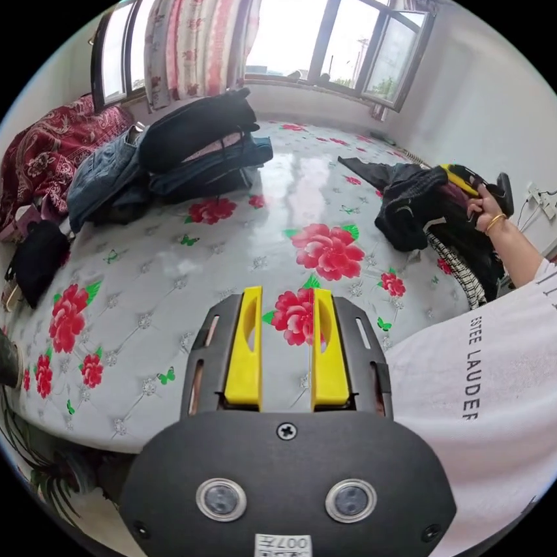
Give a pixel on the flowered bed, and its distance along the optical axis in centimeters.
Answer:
[171, 277], 39.0 centimeters

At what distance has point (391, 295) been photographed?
0.412 meters

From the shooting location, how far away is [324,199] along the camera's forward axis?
623 millimetres

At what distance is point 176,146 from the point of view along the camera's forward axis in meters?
0.385

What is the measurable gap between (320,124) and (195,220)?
1852mm

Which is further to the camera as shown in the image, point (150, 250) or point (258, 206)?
point (258, 206)

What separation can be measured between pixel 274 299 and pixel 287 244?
0.161m

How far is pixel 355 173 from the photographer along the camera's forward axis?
32.15 inches

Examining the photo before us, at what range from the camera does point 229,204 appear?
55.7 centimetres

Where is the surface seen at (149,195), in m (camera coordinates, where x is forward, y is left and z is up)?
(0.507, 0.441, 0.285)

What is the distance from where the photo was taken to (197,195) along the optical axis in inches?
22.39

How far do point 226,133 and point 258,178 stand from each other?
25.8 cm

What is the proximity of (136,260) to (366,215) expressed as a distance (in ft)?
2.444

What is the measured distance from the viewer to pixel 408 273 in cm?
46.3

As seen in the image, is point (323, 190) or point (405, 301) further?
point (323, 190)

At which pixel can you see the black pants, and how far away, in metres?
(406, 199), 0.480 metres

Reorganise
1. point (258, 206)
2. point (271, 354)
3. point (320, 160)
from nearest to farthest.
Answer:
point (271, 354)
point (258, 206)
point (320, 160)

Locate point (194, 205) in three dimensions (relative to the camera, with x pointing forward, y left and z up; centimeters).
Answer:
(54.9, 28.0, 24.3)

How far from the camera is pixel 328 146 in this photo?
41.06 inches
